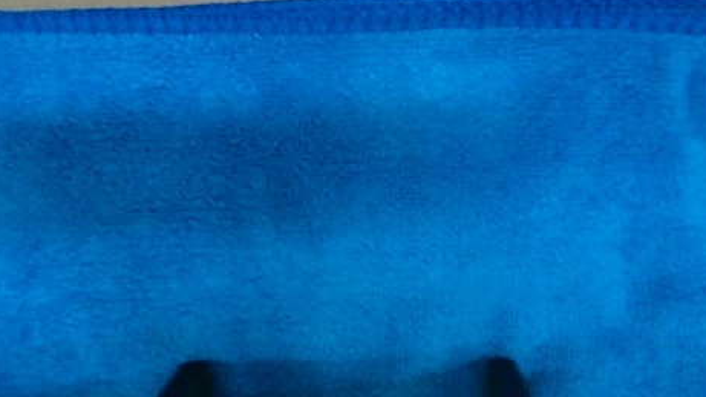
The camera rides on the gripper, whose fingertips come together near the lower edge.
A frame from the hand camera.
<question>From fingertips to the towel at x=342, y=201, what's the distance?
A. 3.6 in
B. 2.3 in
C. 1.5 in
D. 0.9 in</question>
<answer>B</answer>
